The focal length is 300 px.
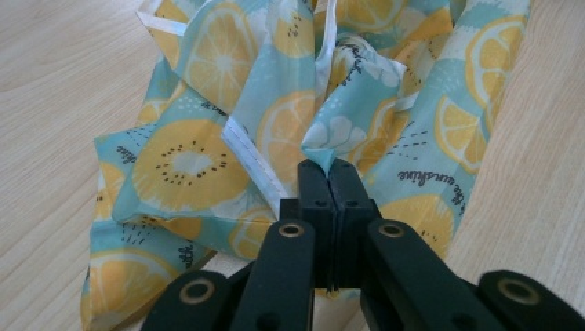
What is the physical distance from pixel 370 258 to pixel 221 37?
0.361ft

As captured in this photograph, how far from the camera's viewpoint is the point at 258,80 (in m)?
0.13

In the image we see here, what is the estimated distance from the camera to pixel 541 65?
17.2cm

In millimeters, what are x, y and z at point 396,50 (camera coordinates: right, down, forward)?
(58, -65, 168)

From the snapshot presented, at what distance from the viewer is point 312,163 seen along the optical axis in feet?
0.36

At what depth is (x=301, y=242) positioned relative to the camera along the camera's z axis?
0.07 m

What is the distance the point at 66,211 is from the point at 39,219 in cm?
1.3

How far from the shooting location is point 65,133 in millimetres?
171

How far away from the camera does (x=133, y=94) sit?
0.18m

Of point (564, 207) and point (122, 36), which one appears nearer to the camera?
point (564, 207)

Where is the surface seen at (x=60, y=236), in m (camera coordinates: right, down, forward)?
(-0.111, 0.034, 0.141)

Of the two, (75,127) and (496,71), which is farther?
(75,127)

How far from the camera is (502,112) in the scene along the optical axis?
158 millimetres

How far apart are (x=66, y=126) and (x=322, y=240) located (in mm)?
173

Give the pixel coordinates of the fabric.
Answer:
(330, 148)

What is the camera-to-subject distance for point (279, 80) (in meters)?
0.13

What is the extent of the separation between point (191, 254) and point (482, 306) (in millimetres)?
95

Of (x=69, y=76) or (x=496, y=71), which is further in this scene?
(x=69, y=76)
